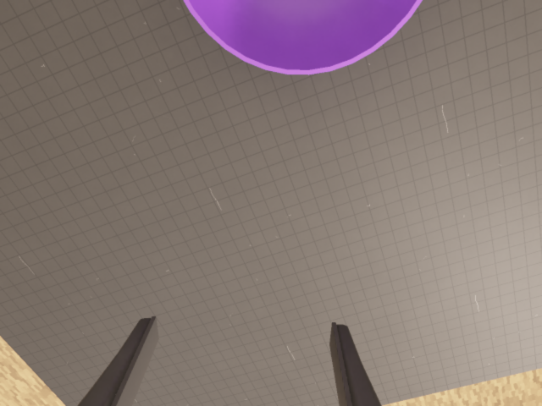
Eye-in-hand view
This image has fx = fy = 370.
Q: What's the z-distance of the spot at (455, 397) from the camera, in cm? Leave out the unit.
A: 170.3
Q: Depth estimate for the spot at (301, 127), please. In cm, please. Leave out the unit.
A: 33.3
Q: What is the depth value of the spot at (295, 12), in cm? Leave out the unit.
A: 28.7
